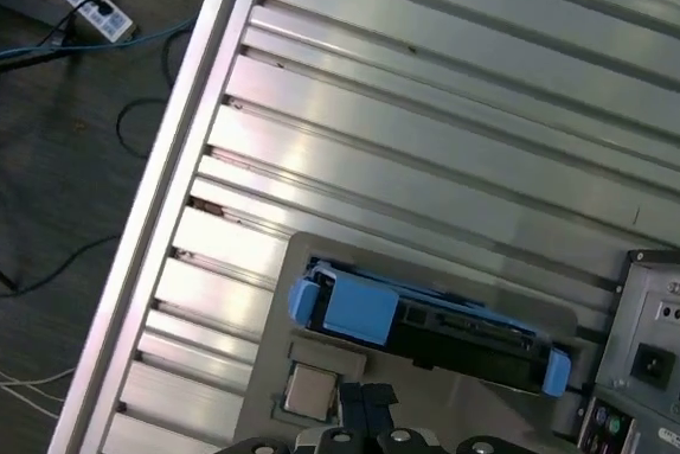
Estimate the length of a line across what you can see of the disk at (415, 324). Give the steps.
Actual span ~ 11.3 cm
Edges: (293, 289), (570, 370)
Span in pixels = sqrt((570 - 293)**2 + (370 - 289)**2) = 289 px
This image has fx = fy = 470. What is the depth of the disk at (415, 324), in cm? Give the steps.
Distance from the camera = focal length * actual span / span in pixels = 470 * 11.3 / 289 = 18.4 cm
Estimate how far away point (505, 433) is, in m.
0.33
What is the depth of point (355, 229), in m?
0.35
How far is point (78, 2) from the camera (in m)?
1.17
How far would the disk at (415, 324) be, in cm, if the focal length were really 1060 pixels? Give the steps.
Distance from the camera = focal length * actual span / span in pixels = 1060 * 11.3 / 289 = 41.4 cm
